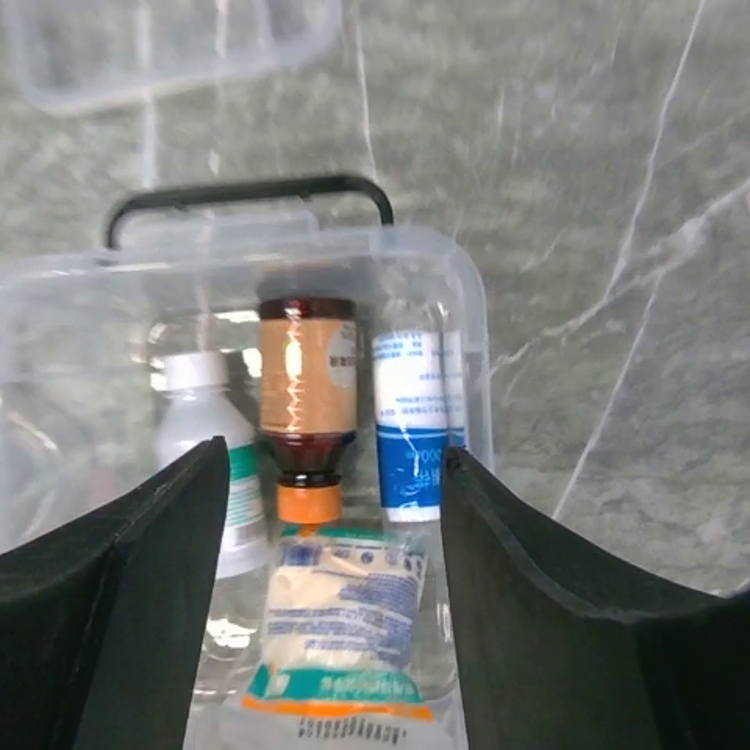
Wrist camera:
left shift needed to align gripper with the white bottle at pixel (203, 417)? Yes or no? yes
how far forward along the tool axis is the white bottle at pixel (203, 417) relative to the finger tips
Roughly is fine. around 4 in
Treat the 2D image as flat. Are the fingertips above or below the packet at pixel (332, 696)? above
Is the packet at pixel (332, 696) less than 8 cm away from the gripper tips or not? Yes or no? no
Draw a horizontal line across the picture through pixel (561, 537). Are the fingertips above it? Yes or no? yes
